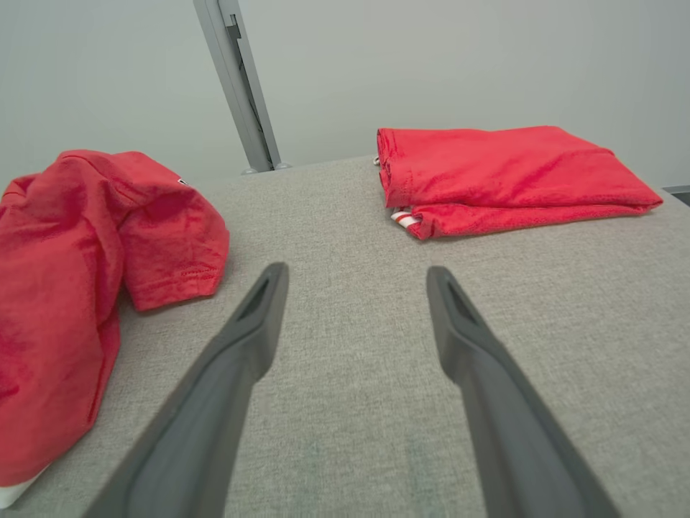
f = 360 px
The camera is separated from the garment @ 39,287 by 0.181 metres.
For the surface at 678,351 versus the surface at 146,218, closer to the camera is the surface at 678,351.
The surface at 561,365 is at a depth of 0.176 metres.
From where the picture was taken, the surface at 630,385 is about 0.164 metres away.
